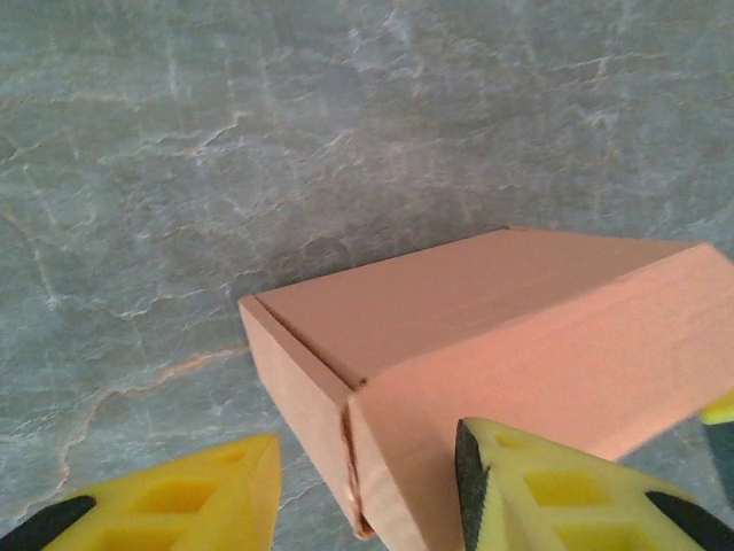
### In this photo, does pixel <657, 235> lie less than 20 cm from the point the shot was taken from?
No

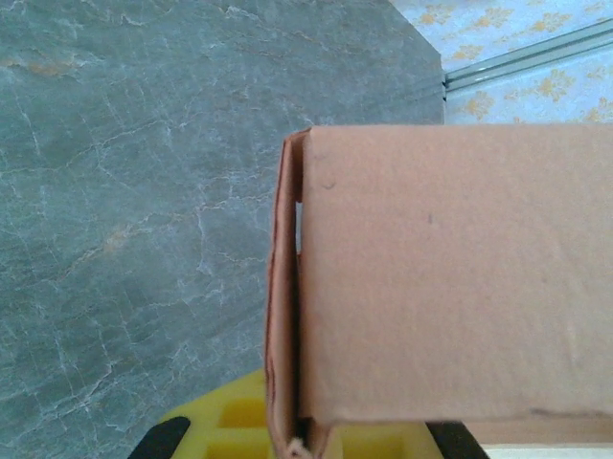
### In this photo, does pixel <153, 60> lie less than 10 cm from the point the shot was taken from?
No

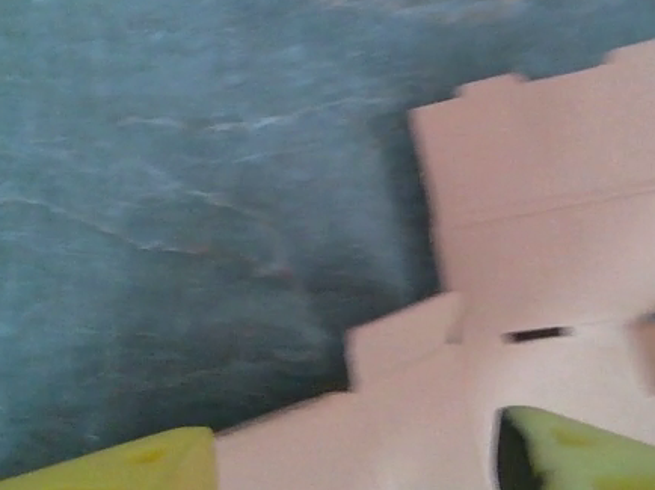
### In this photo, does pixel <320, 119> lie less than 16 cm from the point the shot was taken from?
No

